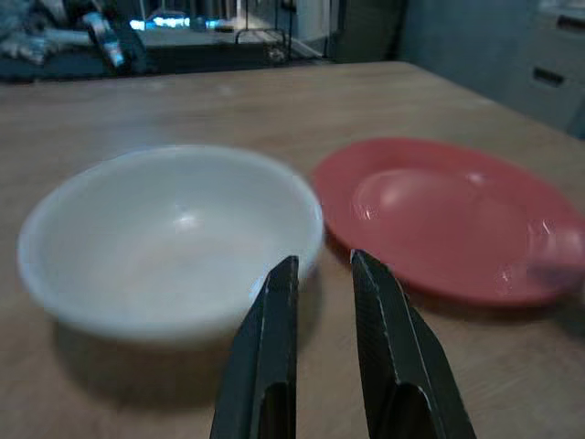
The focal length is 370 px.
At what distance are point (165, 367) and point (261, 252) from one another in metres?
0.086

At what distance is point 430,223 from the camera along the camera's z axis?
0.290 meters

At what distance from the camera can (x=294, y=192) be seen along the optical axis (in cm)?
23.8

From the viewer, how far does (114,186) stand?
0.769 feet

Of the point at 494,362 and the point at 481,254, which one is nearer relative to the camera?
the point at 494,362

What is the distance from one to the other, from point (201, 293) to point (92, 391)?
2.73 inches

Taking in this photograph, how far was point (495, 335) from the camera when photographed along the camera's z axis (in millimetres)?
210

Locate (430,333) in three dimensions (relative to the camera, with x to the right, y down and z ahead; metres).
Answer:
(0.027, 0.023, 0.074)

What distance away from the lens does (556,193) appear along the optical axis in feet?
1.011

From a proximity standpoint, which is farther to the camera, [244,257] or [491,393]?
[244,257]

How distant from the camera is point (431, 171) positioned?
0.351 metres

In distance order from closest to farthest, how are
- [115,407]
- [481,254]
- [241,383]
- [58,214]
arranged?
1. [241,383]
2. [115,407]
3. [58,214]
4. [481,254]

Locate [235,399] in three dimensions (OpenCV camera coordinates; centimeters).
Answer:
(-1.0, 3.1, 6.3)

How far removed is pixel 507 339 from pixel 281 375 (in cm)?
19.2

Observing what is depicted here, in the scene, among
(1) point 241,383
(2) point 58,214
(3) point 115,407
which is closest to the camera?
(1) point 241,383

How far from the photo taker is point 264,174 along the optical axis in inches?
9.70

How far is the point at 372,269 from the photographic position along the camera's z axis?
91 mm

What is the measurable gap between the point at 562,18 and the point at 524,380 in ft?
3.723

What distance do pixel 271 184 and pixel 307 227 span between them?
0.149ft

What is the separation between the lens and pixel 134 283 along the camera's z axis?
0.704 feet

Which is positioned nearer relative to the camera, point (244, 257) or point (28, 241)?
point (28, 241)

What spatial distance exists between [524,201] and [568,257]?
69 millimetres

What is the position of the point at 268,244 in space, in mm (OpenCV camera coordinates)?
(-17, 17, 237)
